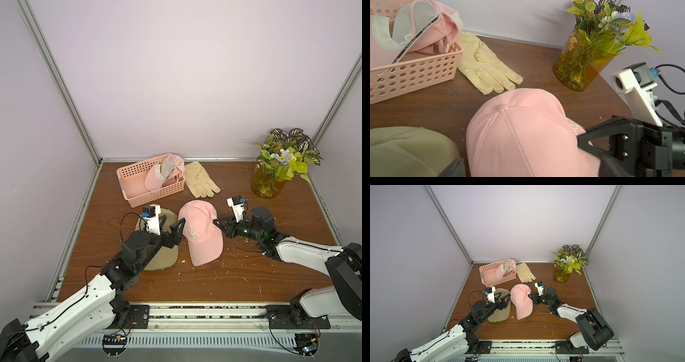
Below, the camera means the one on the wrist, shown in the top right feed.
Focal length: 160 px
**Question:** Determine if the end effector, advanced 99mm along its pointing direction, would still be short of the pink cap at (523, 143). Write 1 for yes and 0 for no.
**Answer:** 0

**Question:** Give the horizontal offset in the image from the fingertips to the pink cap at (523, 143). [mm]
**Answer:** left by 6

